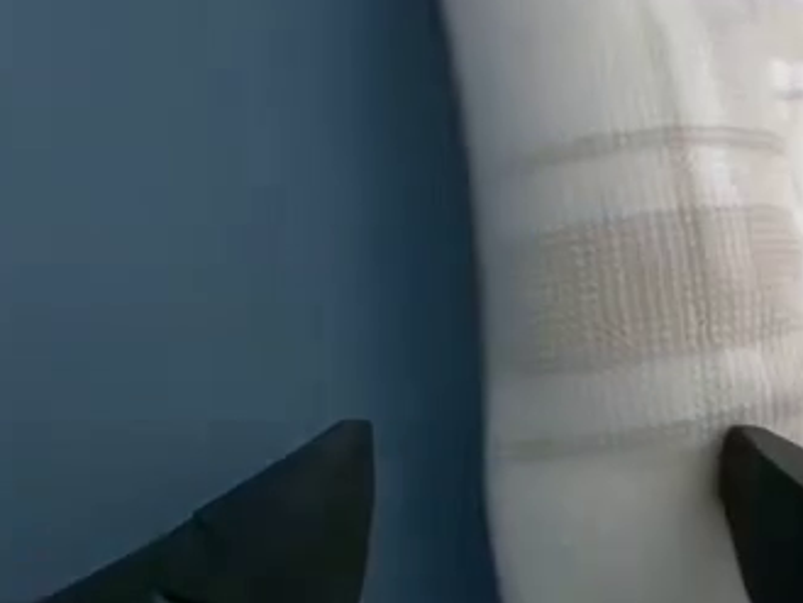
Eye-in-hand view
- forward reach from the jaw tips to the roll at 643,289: 1.1 cm.
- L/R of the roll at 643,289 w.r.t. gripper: Right.
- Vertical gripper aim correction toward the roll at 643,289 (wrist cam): Up.
